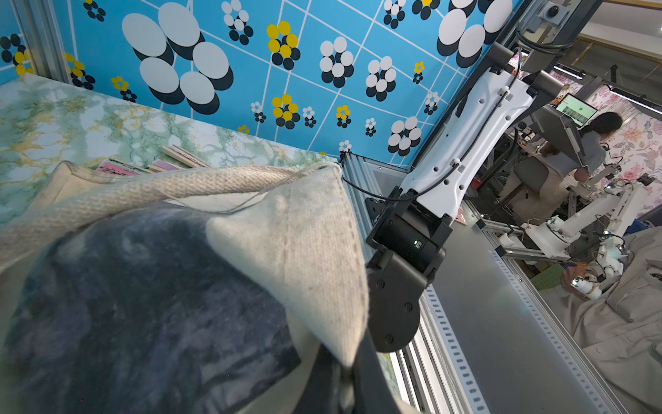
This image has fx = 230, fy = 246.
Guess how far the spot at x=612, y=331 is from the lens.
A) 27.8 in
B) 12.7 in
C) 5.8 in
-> A
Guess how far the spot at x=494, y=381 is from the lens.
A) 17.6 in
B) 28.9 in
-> A
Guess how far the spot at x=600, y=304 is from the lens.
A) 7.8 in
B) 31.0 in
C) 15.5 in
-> B
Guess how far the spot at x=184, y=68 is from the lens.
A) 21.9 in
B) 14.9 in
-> A
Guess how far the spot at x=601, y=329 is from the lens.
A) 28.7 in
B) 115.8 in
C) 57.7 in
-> A
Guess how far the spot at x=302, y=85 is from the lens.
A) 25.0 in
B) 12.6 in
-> A
